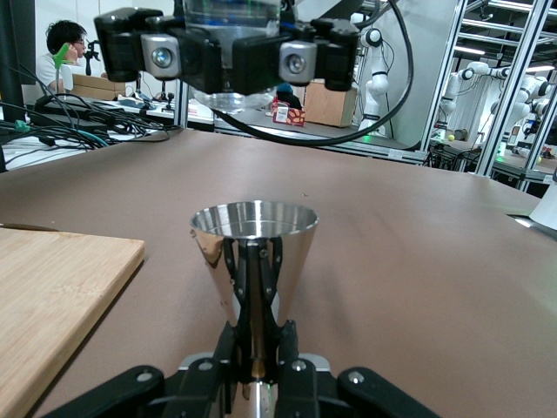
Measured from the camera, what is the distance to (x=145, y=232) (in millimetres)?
380

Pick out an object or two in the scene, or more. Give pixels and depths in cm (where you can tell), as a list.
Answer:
- beaker (233, 14)
- steel cup (255, 252): 10.7 cm

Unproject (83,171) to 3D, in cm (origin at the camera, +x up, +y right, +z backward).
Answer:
(6.9, -33.9, -57.2)

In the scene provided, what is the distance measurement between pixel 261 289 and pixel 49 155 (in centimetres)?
72.8

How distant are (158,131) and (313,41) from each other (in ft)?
3.398

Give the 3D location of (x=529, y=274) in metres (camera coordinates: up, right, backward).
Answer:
(-0.081, 0.323, -0.434)

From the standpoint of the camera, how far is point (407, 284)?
1.178 feet

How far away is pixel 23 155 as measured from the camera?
62.2cm

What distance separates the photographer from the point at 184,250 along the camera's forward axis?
14.02 inches

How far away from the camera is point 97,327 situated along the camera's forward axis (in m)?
0.230

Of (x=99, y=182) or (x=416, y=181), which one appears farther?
(x=416, y=181)

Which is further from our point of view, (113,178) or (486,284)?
(113,178)

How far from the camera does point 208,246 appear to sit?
0.373 ft

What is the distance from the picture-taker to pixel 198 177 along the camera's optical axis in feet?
2.131

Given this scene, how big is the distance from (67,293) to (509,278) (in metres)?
0.470

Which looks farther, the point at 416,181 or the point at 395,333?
the point at 416,181

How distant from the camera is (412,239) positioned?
49.3 centimetres

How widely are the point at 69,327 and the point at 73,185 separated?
368 mm
